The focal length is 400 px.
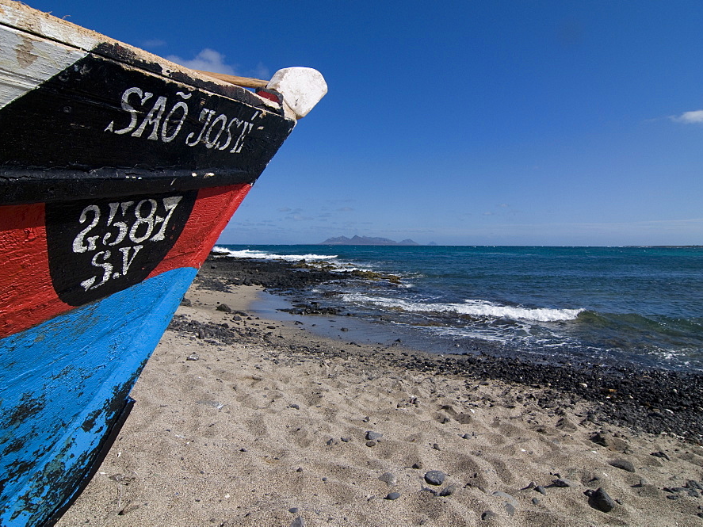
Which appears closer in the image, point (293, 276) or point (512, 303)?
point (512, 303)

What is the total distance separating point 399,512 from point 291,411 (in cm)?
197

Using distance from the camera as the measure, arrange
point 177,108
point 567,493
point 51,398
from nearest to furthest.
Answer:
point 177,108 < point 51,398 < point 567,493

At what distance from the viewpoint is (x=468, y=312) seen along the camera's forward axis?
513 inches

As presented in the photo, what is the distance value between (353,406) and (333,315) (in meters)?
7.77

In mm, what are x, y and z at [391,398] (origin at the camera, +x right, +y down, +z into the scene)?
(528, 1785, 5352)

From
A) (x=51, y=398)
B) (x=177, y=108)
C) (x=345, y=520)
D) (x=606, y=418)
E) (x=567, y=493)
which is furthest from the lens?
(x=606, y=418)

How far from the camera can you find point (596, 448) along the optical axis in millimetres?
4242

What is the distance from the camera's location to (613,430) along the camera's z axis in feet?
15.8

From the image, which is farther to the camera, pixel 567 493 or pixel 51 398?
pixel 567 493

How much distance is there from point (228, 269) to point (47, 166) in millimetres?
28439

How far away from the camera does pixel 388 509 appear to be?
281cm

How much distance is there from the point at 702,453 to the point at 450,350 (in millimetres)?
4625

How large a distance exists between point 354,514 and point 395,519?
0.27 meters

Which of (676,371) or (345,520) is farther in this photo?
(676,371)

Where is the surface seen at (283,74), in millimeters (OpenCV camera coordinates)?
(-401, -1119, 2403)

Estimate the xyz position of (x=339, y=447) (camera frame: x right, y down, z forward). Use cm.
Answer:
(-11, 170, 375)

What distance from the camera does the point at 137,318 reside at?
2333mm

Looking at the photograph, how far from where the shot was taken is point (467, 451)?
390 centimetres

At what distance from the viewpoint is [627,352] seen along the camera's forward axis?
883 cm

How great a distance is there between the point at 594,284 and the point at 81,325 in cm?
2612

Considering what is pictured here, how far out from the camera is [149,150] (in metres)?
1.66

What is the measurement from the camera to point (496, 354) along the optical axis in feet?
27.6
